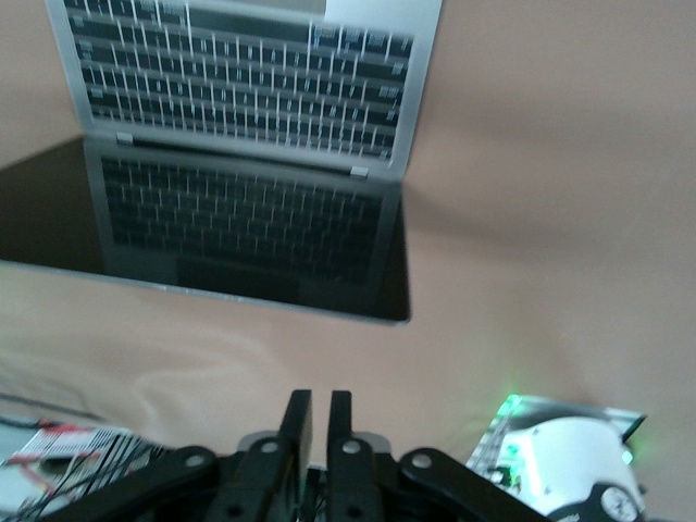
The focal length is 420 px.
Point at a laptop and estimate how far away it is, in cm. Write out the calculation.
Position in the image: (247, 124)
Opposite edges: (85, 160), (407, 160)
Apparent size = 407 - 85 = 322 px
Physical size ≈ 27.7 cm
Depth = focal length · physical size / apparent size = 420 · 27.7 / 322 = 36.1 cm
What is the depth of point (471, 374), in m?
0.56
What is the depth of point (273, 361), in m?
0.57
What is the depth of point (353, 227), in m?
0.31
